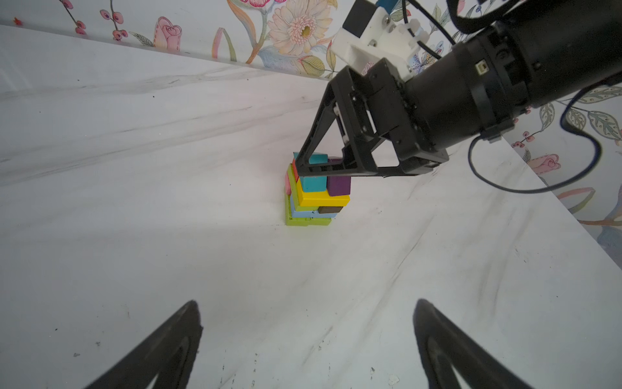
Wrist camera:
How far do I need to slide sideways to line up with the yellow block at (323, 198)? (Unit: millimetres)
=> Close to 21 mm to the right.
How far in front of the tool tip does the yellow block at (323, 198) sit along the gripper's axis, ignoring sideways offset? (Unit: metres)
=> 0.16 m ahead.
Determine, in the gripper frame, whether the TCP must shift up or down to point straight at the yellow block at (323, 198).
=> You'd move down.
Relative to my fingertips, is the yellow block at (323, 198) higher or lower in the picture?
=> The yellow block at (323, 198) is higher in the picture.
